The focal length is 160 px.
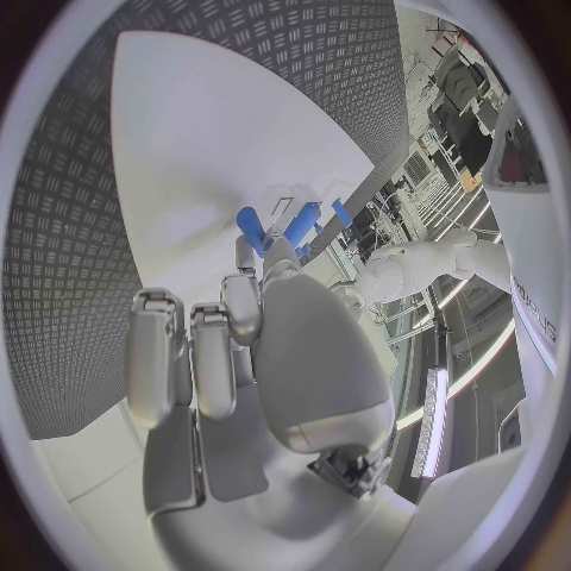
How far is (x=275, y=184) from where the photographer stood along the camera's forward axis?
0.143m

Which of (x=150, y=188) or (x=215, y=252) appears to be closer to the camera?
(x=150, y=188)

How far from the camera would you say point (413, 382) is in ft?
5.819

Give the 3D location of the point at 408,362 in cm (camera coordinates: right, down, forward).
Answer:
(203.5, 98.2, 195.0)

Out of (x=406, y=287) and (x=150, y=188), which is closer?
(x=150, y=188)

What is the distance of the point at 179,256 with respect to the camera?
0.126 metres

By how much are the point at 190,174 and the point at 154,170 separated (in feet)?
0.077

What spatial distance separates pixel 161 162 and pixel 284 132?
0.087 meters

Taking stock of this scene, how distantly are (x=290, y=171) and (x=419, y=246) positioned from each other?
431mm

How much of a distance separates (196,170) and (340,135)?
0.153 metres

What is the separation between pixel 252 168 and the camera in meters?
0.110

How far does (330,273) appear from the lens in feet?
4.362

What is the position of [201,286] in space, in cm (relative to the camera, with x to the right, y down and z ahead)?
(-10.2, 0.1, 19.4)

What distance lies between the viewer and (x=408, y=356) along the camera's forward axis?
6.611 feet

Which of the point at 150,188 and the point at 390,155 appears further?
the point at 390,155

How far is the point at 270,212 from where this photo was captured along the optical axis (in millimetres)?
158

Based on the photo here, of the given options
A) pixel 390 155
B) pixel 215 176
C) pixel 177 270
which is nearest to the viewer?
pixel 215 176

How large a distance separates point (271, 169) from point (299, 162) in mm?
33

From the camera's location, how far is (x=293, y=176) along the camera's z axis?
5.87 inches

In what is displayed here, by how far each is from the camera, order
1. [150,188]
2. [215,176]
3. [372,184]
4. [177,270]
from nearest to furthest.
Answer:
[150,188] < [215,176] < [177,270] < [372,184]

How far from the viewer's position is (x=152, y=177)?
0.063m

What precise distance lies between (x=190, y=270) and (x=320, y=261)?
1254 millimetres

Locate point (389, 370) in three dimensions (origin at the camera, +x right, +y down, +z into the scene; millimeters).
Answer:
(1019, 640, 1212)
